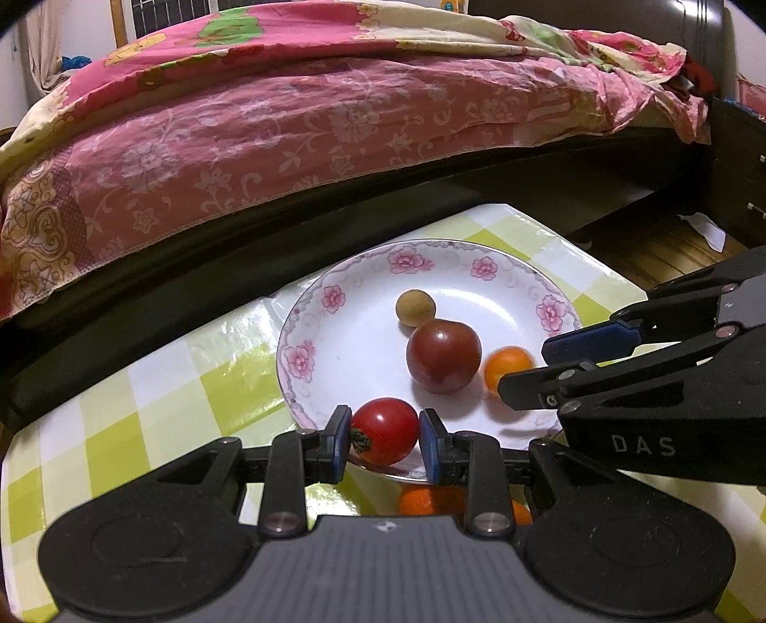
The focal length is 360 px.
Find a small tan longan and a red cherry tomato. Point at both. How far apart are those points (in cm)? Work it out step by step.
Small tan longan: pixel (415, 308), depth ≈ 23.1 cm
Red cherry tomato: pixel (386, 430), depth ≈ 14.3 cm
Gap in the image plane ≈ 5.9 cm
Depth gap = 23.1 - 14.3 = 8.8 cm
Straight-line distance = √(gap in the image plane² + depth gap²) = √(5.9² + 8.8²) = 10.6 cm
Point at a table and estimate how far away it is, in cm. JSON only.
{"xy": [158, 403], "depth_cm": 21.3}
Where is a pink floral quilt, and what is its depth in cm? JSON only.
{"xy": [287, 124], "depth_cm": 23.1}
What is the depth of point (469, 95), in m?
0.29
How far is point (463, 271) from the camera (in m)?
0.26
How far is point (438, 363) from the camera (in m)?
0.19
